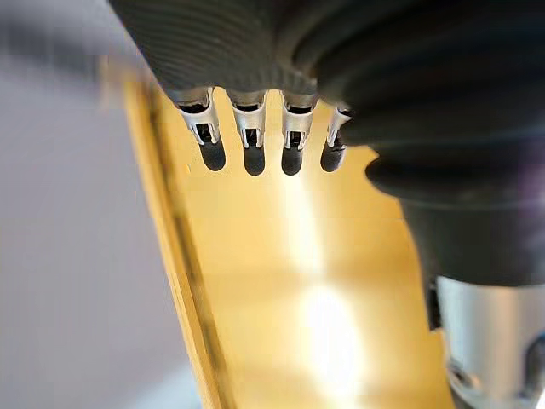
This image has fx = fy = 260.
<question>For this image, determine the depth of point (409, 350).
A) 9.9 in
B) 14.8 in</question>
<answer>A</answer>
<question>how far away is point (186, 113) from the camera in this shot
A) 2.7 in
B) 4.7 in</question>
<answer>B</answer>
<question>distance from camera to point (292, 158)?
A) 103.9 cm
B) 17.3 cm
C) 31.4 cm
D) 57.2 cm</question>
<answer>B</answer>
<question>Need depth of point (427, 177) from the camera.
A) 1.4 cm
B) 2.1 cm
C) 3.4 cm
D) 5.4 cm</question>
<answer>D</answer>
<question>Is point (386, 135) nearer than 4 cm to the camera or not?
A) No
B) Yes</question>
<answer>A</answer>
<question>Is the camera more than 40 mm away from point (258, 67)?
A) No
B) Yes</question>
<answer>B</answer>
